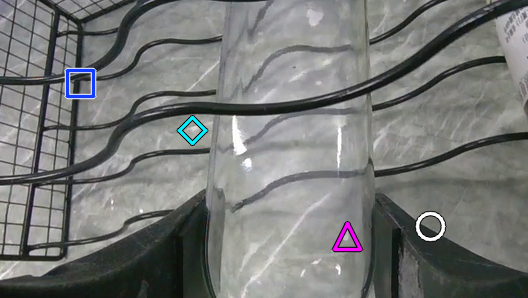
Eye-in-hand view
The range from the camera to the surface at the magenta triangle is 119 mm.
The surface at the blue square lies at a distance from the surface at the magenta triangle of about 278 mm.
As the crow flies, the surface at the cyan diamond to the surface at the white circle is 159 mm.
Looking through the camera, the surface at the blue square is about 325 mm away.
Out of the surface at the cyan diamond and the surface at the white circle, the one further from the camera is the surface at the cyan diamond.
